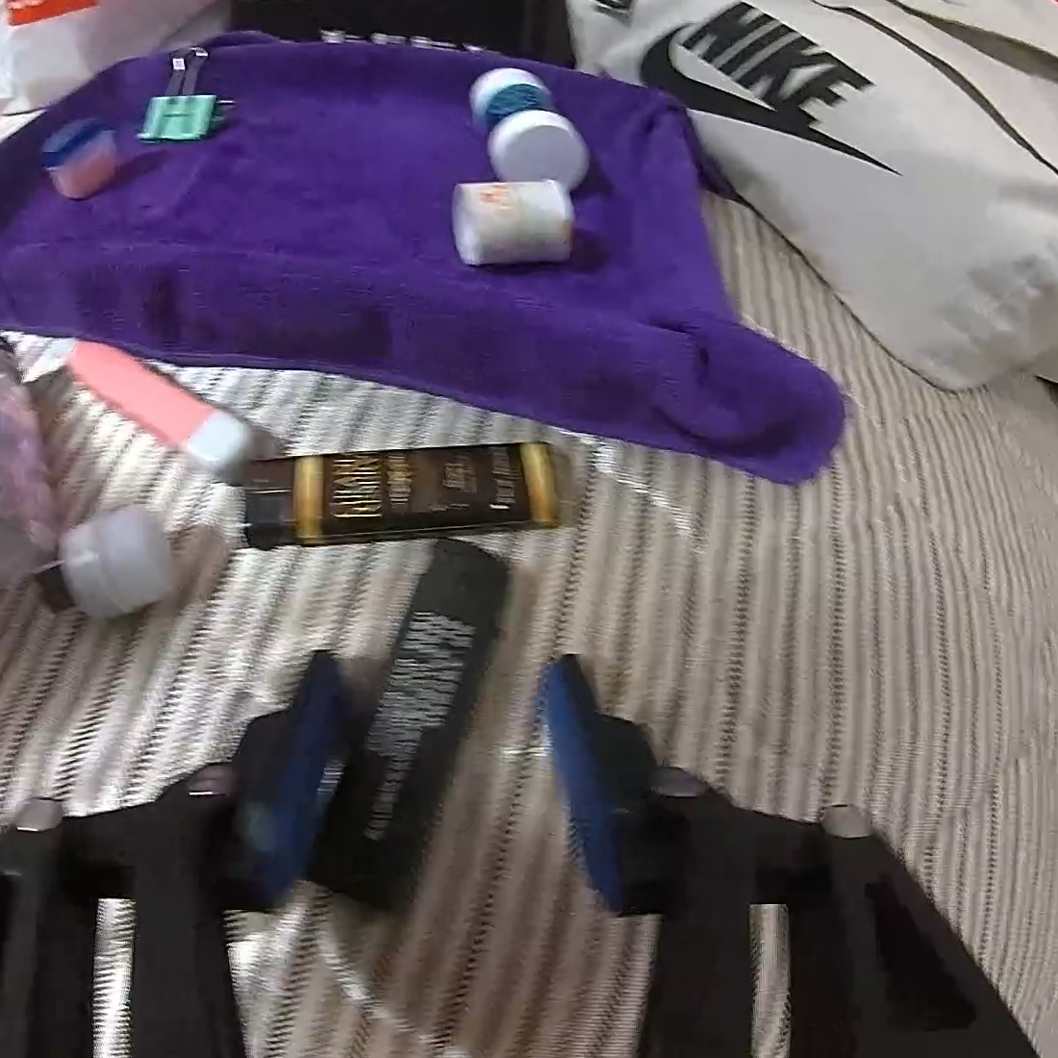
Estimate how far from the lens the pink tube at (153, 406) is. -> 145 mm
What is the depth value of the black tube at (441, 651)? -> 122 mm
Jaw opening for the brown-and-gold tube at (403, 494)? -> 22 mm
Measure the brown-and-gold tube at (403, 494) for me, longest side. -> 77 mm
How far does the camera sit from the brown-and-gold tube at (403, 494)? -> 137 mm
